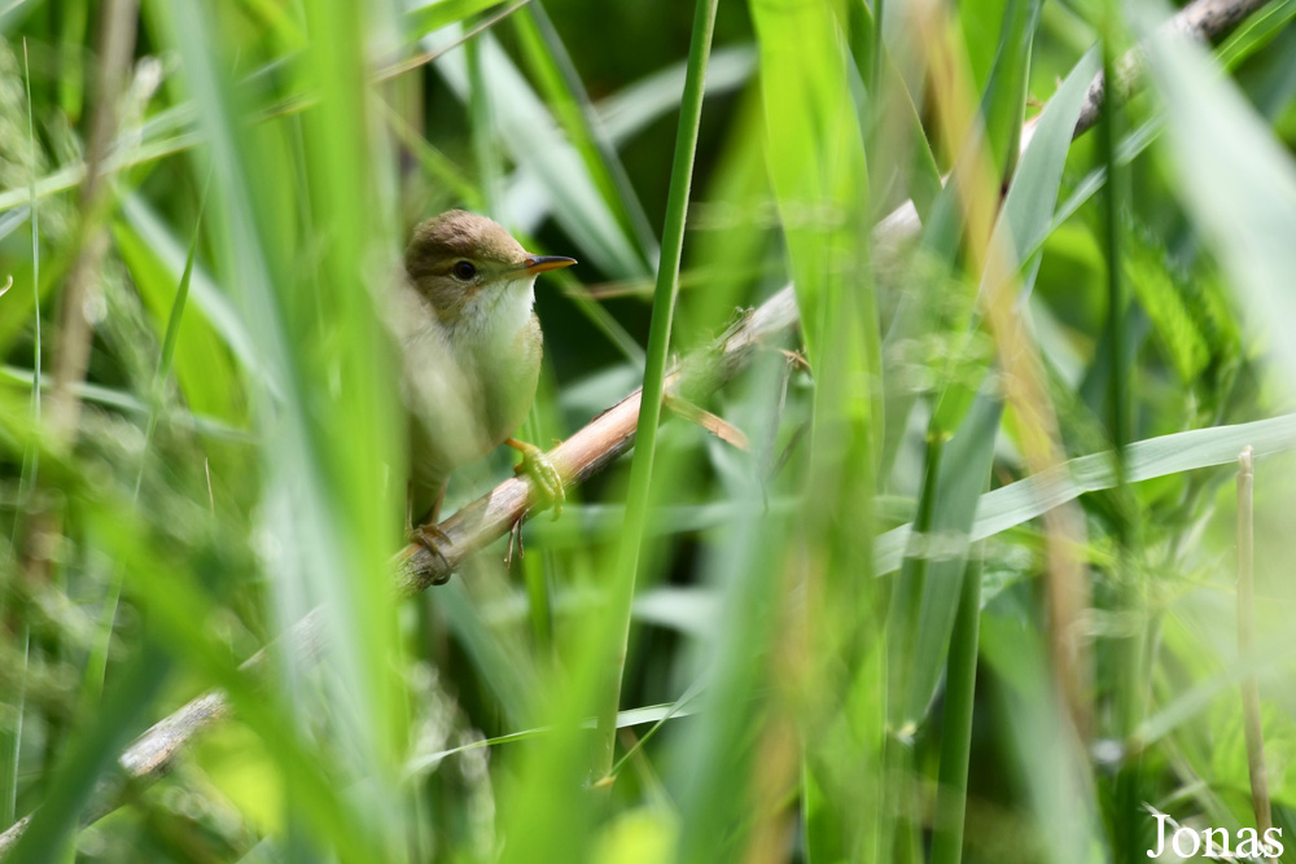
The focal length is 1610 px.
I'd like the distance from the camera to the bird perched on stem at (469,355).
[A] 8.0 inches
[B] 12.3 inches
[B] 12.3 inches
